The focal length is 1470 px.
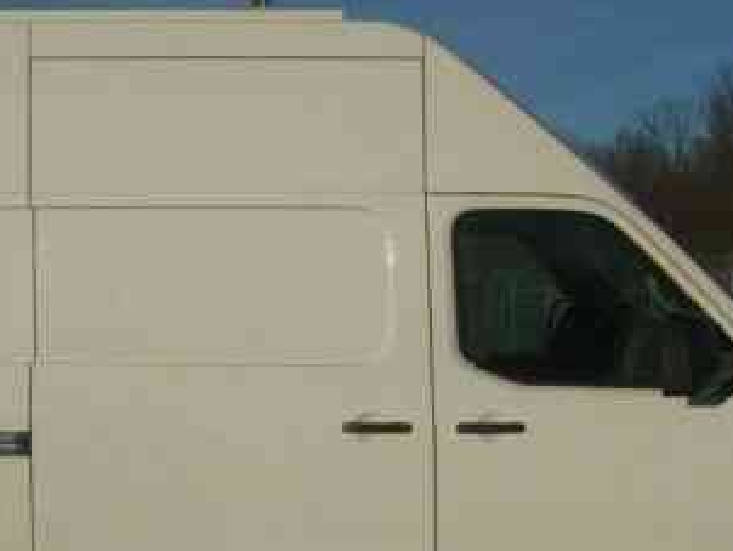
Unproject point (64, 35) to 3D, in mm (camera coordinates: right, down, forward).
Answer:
(-1071, -848, 5219)

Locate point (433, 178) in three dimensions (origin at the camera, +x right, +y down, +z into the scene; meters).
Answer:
(0.23, -0.34, 5.20)

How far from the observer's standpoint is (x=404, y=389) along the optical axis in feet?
16.6

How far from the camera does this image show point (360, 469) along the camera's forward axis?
5.00 metres

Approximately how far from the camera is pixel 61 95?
5140 mm

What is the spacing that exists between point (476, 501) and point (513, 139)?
50.4 inches

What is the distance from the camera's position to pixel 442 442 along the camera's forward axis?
16.5ft

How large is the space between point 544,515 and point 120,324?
1.61m

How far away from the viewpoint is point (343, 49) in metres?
5.27

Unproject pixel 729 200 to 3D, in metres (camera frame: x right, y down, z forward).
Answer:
(15.33, -3.13, 63.42)

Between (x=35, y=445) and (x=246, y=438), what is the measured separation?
721 millimetres

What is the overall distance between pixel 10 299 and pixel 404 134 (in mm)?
1485

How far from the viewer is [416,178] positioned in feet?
17.0

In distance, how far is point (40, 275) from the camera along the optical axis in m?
5.00

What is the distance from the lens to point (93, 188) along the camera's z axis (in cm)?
507

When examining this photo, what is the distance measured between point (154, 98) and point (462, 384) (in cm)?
147

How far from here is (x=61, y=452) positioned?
194 inches

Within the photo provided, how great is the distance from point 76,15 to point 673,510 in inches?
108
